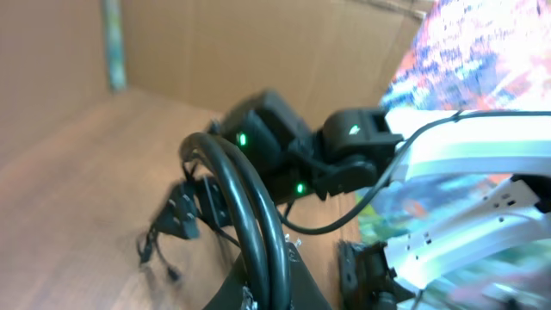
closest to cam between point <461, 251> and point <445, 292>? point <461, 251>
I want to know how far point <347, 167> is from the camera. Answer in cm. ~26.1 centimeters
Using depth, how far is point <347, 167> from point <388, 244>? Answer in cm. ~23.1 centimeters
How far does point <388, 244> lie from the point of view of this shot? Answer in cm. ~42.6 centimeters
please estimate depth for point <482, 84>
Answer in cm. ~84.7 centimeters
Tell me how far it is between point <482, 84> and point <370, 238>. Answer in cm. ~72.1 centimeters
Any idea how far point <445, 292> is from point <461, 251>? Answer in cm. ~114.4 centimeters
